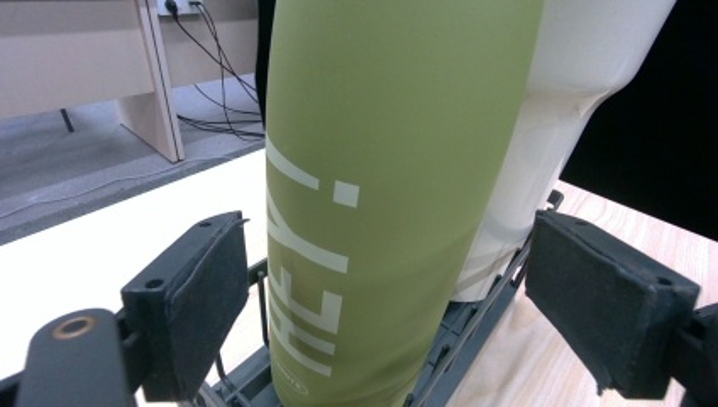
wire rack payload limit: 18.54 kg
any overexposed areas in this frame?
Yes, the tabletop on the left is blown out to nearly pure white.

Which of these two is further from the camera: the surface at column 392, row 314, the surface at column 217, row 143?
That would be the surface at column 217, row 143.

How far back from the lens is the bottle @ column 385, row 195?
84 mm from the camera.

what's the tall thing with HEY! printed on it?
It looks like a green drink bottle with white lettering.

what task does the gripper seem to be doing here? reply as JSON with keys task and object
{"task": "picking up or placing an item at a wire rack", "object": "green bottle"}

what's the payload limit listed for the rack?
18.54 kg

